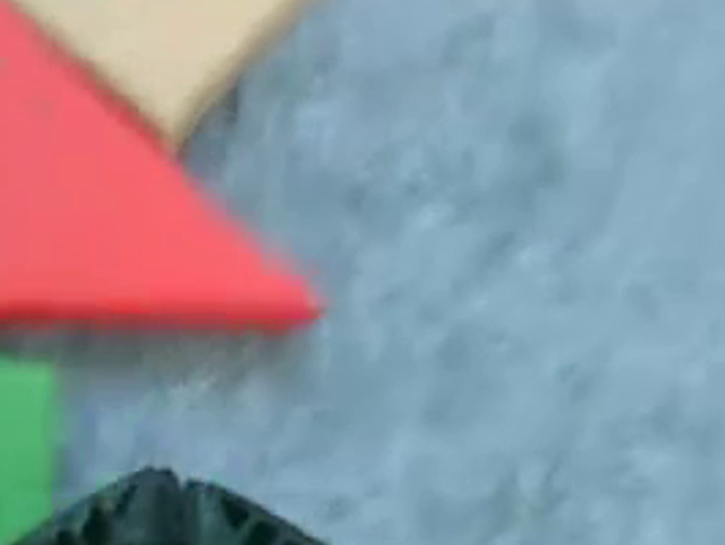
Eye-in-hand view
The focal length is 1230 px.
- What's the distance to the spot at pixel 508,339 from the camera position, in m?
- approximately 0.176 m
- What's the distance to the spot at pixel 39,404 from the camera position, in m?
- approximately 0.147 m
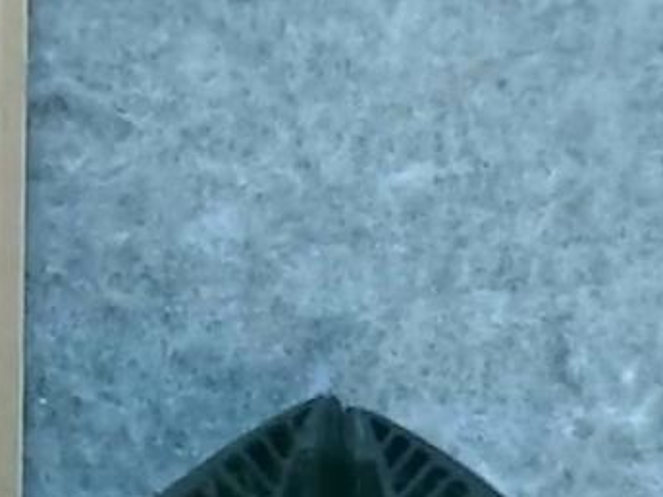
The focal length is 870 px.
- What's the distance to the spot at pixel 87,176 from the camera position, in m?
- approximately 0.157 m
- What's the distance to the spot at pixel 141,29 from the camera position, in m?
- approximately 0.161 m
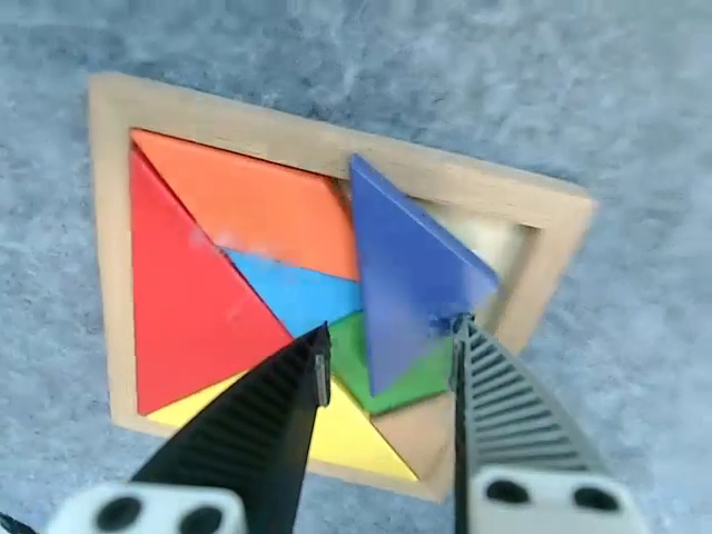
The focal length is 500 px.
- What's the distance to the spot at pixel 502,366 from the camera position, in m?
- approximately 0.105 m
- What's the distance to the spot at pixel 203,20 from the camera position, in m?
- approximately 0.114 m
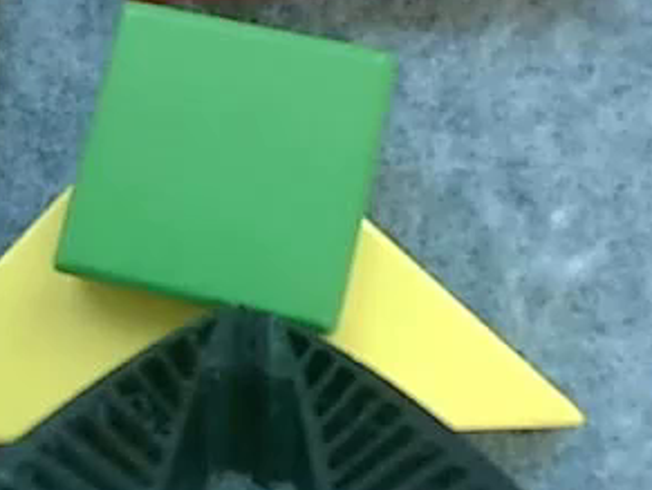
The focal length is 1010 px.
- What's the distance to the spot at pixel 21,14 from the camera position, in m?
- approximately 0.142 m
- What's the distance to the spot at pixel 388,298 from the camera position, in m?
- approximately 0.127 m
